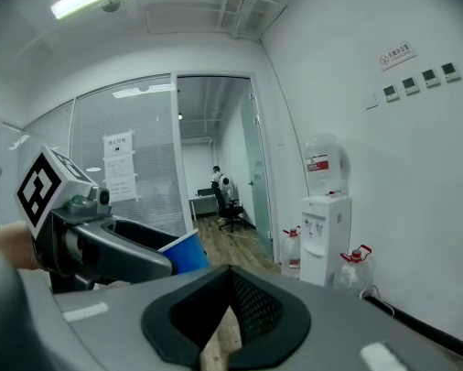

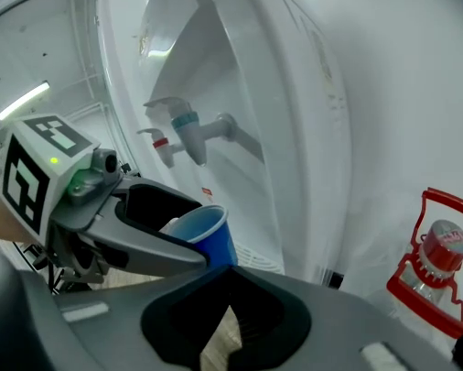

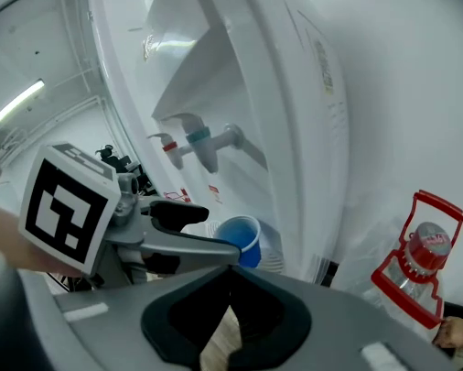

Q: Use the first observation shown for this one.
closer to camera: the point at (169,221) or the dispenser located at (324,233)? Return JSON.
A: {"result": "dispenser located at (324,233)"}
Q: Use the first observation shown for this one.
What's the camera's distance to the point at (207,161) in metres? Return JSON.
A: {"result_m": 4.92}
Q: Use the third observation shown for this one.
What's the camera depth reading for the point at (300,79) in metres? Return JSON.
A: {"result_m": 0.08}
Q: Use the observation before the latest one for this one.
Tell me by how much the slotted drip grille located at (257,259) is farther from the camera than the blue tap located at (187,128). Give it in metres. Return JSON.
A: {"result_m": 0.08}
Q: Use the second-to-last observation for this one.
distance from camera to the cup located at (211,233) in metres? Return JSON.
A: {"result_m": 0.11}
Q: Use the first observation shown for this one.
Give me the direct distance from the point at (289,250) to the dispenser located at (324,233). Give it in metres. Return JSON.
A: {"result_m": 0.44}
